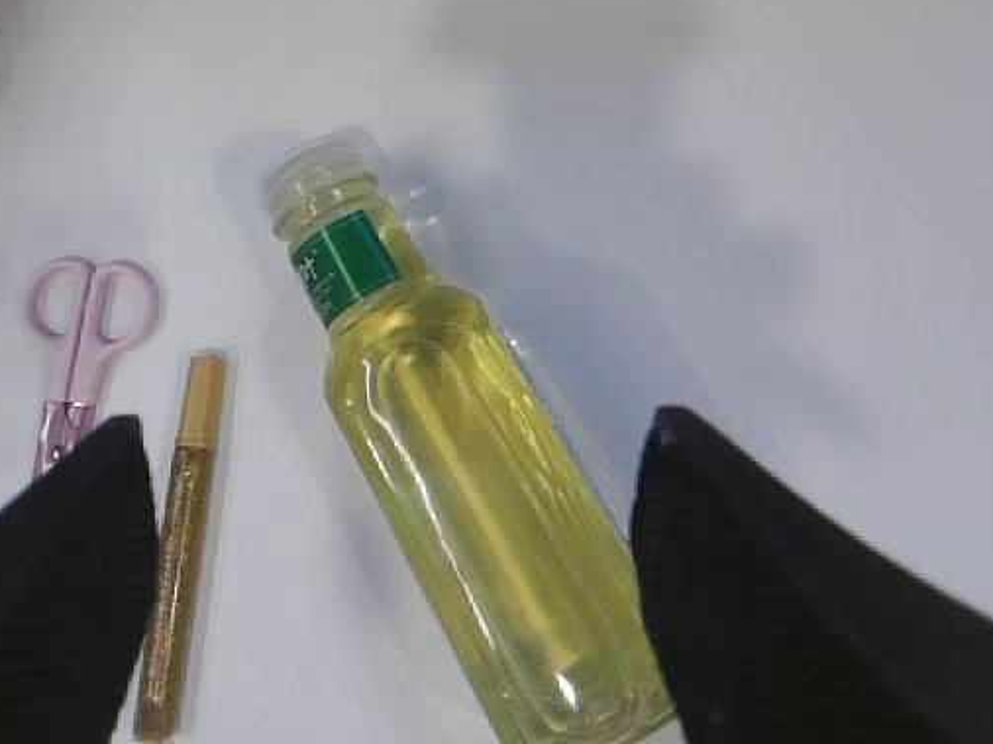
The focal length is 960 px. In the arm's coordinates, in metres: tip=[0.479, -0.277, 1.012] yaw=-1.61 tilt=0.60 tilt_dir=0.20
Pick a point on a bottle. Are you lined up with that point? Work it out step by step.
Bottle: pixel (522, 566)
Where the gripper would land, going straight down: (473, 406)
Offset right in the picture ≈ 0.014 m
Offset up in the picture ≈ -0.044 m
Picture right, in the arm's axes = (cos(yaw), sin(yaw)) = (cos(-1.61), sin(-1.61)) = (-0.039, -0.999)
Picture up, in the arm's axes = (-sin(yaw), cos(yaw)) = (0.999, -0.039)
Move = offset right * picture right + offset up * picture up = 0.014 * (-0.039, -0.999) + (-0.044) * (0.999, -0.039) = (-0.045, -0.012) m
Goal = tip + move = (0.479, -0.277) + (-0.045, -0.012) = (0.434, -0.289) m
Length of the move = sqrt((-0.045)^2 + (-0.012)^2) = 0.047 m
Lined up (within 0.02 m)? 0.047 >= 0.02, so no
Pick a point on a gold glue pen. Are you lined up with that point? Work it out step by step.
Gold glue pen: pixel (165, 656)
Where the gripper would land, going straight down: (473, 406)
Offset right in the picture ≈ -0.108 m
Offset up in the picture ≈ -0.082 m
Picture right, in the arm's axes = (cos(yaw), sin(yaw)) = (cos(-1.61), sin(-1.61)) = (-0.039, -0.999)
Picture up, in the arm's axes = (-sin(yaw), cos(yaw)) = (0.999, -0.039)
Move = offset right * picture right + offset up * picture up = -0.108 * (-0.039, -0.999) + (-0.082) * (0.999, -0.039) = (-0.078, 0.111) m
Goal = tip + move = (0.479, -0.277) + (-0.078, 0.111) = (0.401, -0.166) m
Length of the move = sqrt((-0.078)^2 + 0.111^2) = 0.136 m
Lined up (within 0.02 m)? 0.136 >= 0.02, so no
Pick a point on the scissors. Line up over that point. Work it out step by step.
Scissors: pixel (83, 352)
Where the gripper would land, going straight down: (473, 406)
Offset right in the picture ≈ -0.149 m
Offset up in the picture ≈ 0.020 m
Picture right, in the arm's axes = (cos(yaw), sin(yaw)) = (cos(-1.61), sin(-1.61)) = (-0.039, -0.999)
Picture up, in the arm's axes = (-sin(yaw), cos(yaw)) = (0.999, -0.039)
Move = offset right * picture right + offset up * picture up = -0.149 * (-0.039, -0.999) + 0.020 * (0.999, -0.039) = (0.026, 0.148) m
Goal = tip + move = (0.479, -0.277) + (0.026, 0.148) = (0.505, -0.129) m
Length of the move = sqrt(0.026^2 + 0.148^2) = 0.150 m
Lined up before moving (within 0.02 m)? 0.150 >= 0.02, so no
